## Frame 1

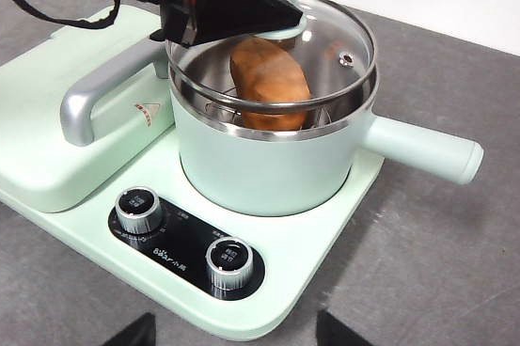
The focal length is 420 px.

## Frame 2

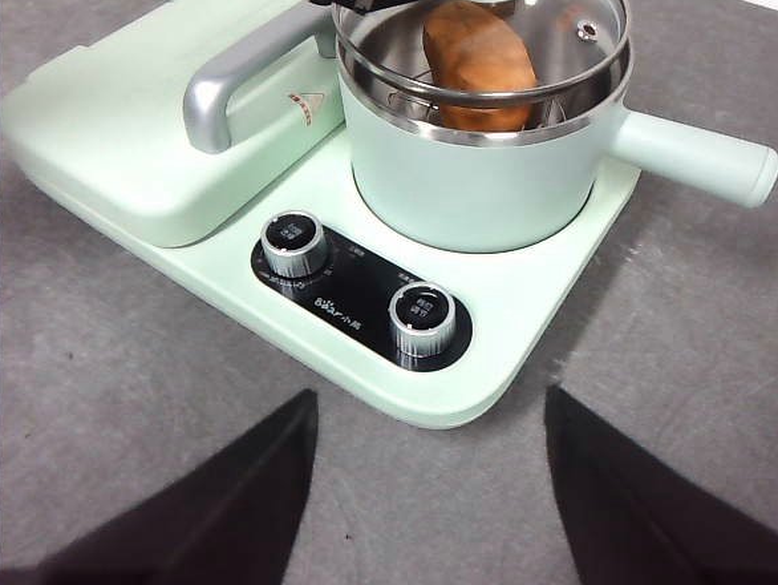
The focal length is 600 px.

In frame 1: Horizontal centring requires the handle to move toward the left.
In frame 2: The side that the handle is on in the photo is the right.
